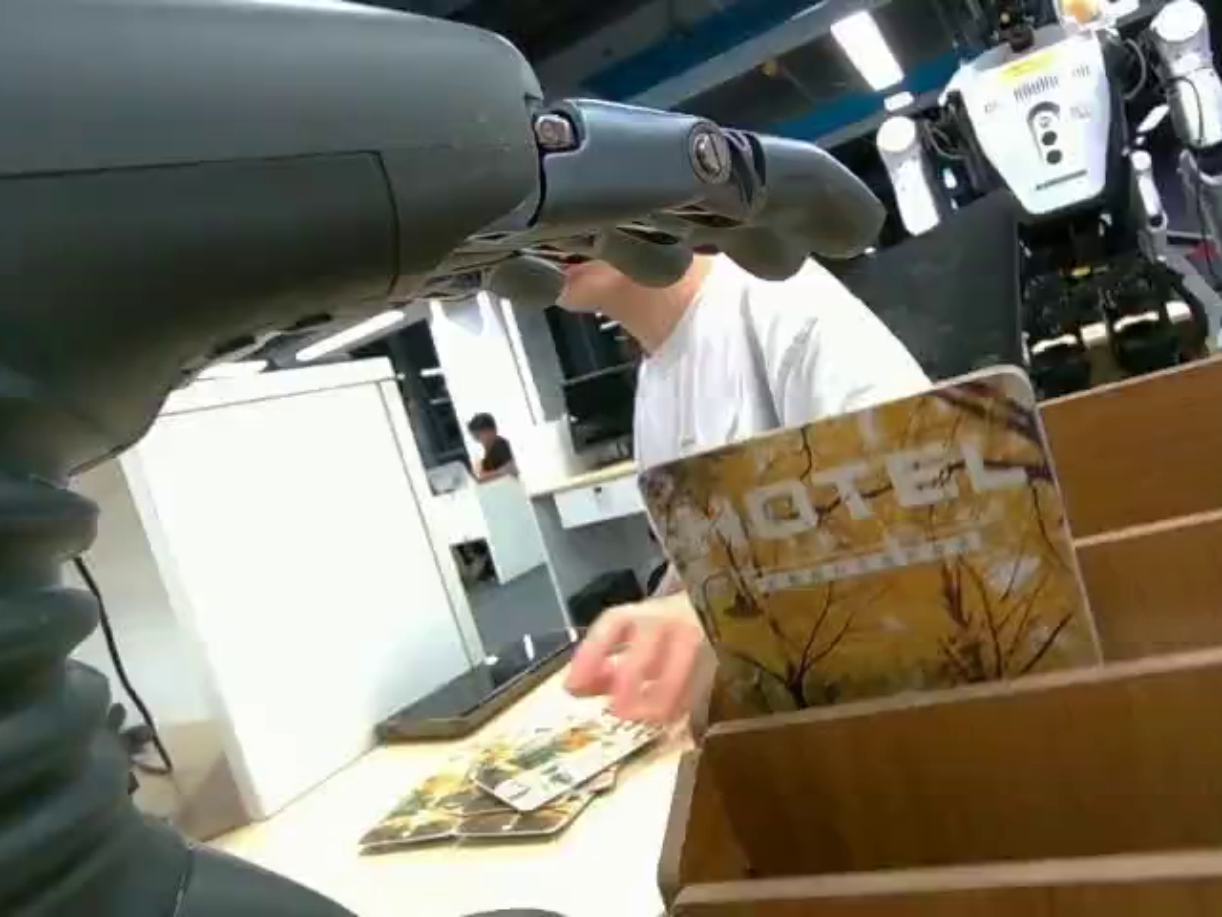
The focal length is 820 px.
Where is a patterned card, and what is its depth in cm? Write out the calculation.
Pixel: (829, 535)
Endpoints: (700, 609), (1063, 510)
Span in pixels = √((1063 - 700)² + (609 - 510)²) = 376 px
Physical span ≈ 4.7 cm
Depth = focal length · physical span / span in pixels = 820 · 4.7 / 376 = 10.2 cm
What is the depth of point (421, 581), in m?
0.589
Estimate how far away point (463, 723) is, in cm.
48.4
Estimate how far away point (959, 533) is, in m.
0.098
